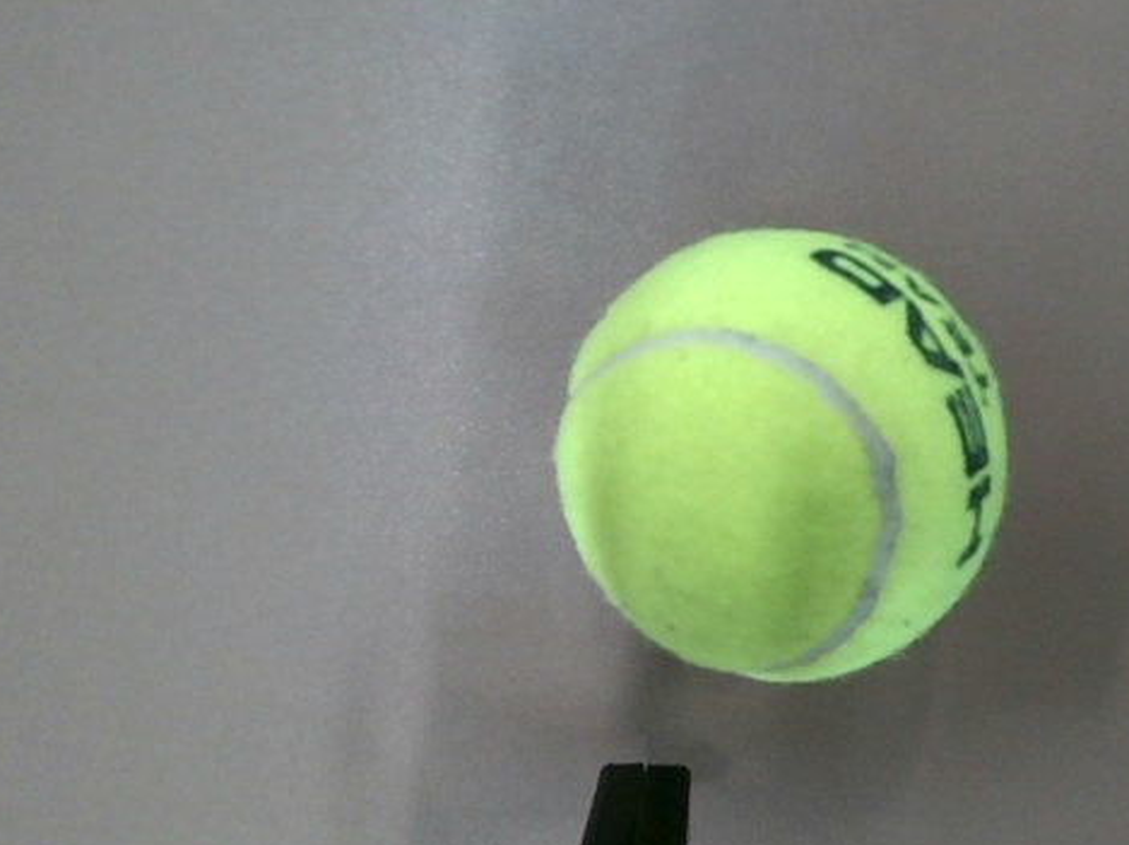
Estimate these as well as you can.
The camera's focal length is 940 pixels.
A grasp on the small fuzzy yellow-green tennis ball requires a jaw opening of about 0.06 m.
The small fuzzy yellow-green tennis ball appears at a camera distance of 0.12 m.
